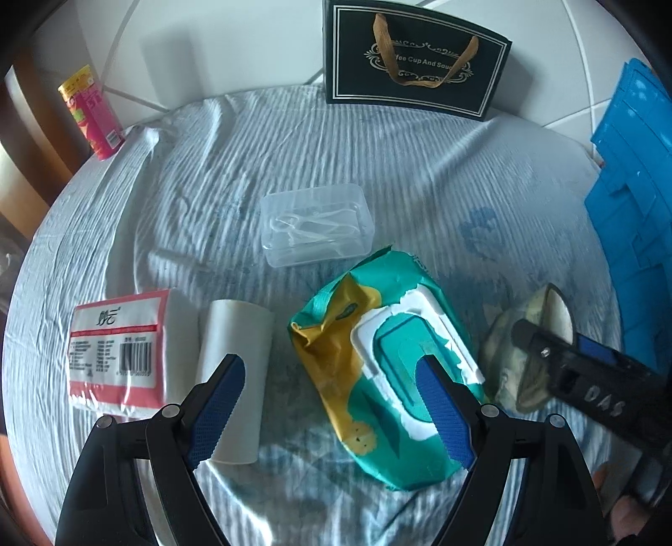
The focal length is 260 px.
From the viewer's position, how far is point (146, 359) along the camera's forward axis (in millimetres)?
125

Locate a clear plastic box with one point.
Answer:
(315,227)

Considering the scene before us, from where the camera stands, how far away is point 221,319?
147 mm

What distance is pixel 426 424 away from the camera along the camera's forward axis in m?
0.139

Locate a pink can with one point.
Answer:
(90, 114)

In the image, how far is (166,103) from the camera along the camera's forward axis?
359 millimetres

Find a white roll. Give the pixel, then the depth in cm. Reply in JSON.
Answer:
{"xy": [235, 336], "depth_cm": 14.3}

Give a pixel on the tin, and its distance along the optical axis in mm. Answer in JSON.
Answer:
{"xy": [504, 357], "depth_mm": 149}

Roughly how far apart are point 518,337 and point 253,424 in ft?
0.563

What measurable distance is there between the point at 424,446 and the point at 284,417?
97mm

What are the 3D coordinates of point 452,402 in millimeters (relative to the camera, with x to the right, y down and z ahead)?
(43, 41, 78)

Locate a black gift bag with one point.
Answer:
(412,55)

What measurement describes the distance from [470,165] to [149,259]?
0.387 metres

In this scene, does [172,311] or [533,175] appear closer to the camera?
[172,311]

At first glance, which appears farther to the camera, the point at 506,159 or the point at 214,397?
the point at 506,159

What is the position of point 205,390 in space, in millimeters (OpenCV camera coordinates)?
(-46, 38, 82)

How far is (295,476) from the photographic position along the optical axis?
14.4 centimetres

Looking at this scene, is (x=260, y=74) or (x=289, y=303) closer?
(x=289, y=303)

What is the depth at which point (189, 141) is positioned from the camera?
0.973 ft

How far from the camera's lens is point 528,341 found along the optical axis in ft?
0.397

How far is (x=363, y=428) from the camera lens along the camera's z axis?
0.142 metres

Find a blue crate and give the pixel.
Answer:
[630, 210]

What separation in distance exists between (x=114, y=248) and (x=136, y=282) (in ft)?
0.205
